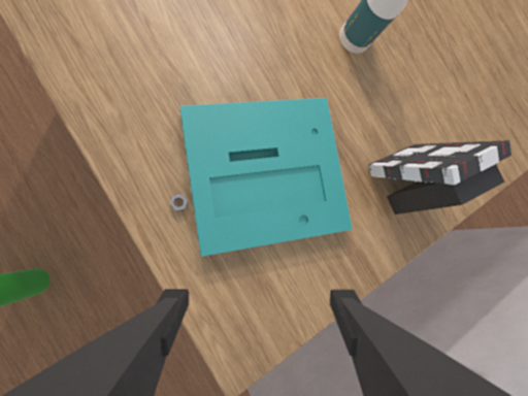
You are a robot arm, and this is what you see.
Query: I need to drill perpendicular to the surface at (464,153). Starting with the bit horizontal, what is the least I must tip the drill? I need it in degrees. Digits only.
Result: 17
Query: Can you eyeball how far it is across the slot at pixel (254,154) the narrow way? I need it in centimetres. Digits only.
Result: 1.3
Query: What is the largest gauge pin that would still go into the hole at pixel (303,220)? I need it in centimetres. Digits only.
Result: 1.3
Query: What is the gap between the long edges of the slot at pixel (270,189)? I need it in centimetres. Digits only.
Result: 5.1
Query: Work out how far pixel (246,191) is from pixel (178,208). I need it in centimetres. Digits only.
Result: 8.9
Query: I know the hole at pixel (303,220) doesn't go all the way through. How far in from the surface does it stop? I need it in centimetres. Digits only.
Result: 0.5
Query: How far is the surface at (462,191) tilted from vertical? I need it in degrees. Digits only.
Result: 89
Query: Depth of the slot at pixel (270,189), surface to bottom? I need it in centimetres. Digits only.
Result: 0.5
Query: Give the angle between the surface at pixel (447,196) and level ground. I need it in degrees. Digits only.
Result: 90
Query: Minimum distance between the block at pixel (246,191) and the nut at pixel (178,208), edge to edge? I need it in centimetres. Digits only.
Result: 0.7
